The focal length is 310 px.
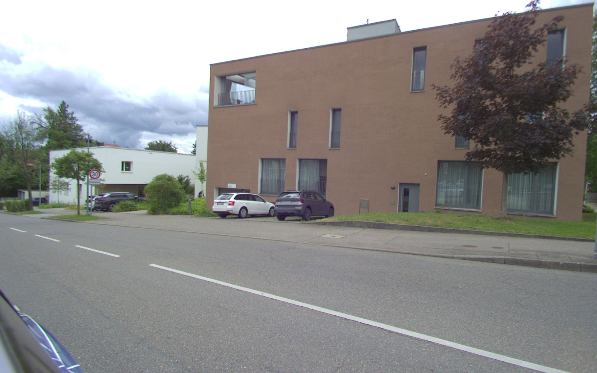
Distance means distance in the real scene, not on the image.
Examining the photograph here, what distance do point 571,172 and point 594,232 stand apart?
645 centimetres

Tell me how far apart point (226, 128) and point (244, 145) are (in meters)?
2.23

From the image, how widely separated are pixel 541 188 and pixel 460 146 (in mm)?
4296

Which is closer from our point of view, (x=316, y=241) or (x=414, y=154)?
(x=316, y=241)

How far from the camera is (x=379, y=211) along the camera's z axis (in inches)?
737

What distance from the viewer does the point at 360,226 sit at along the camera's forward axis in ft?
39.9

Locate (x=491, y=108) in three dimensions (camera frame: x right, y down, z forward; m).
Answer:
(7.55, -2.84, 11.86)

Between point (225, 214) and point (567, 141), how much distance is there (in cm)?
1473

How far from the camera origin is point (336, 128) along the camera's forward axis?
20521 mm

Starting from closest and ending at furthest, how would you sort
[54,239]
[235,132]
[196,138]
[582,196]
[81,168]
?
[54,239], [582,196], [81,168], [235,132], [196,138]

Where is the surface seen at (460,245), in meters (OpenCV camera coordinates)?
(4.78, 1.67, 8.93)

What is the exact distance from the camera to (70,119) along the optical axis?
231ft

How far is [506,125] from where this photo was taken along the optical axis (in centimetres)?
1100

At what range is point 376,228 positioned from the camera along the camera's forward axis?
38.7 feet

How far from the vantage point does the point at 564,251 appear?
7.56 m

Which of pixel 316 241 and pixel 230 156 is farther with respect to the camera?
pixel 230 156

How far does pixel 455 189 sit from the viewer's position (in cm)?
1742

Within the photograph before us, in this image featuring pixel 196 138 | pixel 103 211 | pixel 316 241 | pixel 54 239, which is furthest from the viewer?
pixel 196 138

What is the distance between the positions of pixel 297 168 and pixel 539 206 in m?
13.5

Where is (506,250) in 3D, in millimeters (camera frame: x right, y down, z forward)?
(5333, 1599, 7772)

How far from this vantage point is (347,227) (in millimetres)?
12496

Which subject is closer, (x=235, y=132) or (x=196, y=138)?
(x=235, y=132)

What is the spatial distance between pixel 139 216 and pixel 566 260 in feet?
89.8
